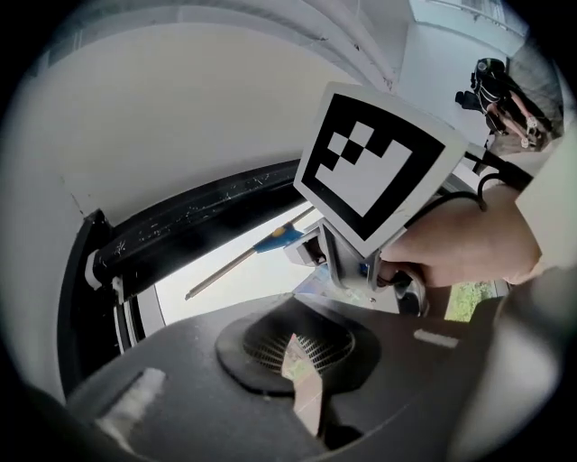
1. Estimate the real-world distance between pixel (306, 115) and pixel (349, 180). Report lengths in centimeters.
35.7 centimeters
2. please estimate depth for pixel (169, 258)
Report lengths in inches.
4.6 inches
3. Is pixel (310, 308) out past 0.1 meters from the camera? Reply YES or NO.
NO
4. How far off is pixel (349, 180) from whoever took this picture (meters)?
0.071 meters
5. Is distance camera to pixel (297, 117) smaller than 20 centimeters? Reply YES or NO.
NO
